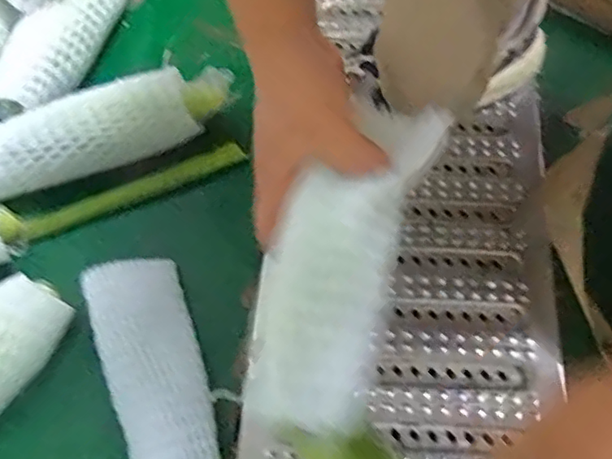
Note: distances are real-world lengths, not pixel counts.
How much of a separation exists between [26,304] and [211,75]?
0.24 metres

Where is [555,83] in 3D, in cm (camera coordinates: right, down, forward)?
(27.7, -16.2, 61.0)

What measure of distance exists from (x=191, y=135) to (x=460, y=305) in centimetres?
28.6

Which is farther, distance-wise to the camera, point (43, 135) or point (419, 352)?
point (43, 135)

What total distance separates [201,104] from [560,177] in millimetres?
328

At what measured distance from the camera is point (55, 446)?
45.6cm

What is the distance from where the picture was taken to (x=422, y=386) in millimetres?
440

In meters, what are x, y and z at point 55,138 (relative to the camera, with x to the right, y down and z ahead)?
(-0.203, -0.075, 0.506)

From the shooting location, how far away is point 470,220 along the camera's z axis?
49.9cm

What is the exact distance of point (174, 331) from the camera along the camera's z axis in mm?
462

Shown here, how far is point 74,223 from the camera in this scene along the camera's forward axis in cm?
53.6

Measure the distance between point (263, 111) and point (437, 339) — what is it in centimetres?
23.1

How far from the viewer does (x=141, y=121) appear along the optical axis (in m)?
0.51

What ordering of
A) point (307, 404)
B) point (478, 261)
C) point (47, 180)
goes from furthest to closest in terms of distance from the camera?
point (47, 180) → point (478, 261) → point (307, 404)

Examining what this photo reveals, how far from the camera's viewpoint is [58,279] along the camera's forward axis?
1.711ft

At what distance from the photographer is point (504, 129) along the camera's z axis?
1.772 ft

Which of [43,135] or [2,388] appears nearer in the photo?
[2,388]

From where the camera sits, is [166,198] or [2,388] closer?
[2,388]

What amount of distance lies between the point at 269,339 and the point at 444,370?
0.663ft

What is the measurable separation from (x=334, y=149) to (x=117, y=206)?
0.904 feet

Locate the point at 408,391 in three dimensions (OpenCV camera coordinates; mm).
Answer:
(80, 126, 437)

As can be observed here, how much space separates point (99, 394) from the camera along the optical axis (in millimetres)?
470

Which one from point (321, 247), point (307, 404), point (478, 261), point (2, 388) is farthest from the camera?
point (478, 261)
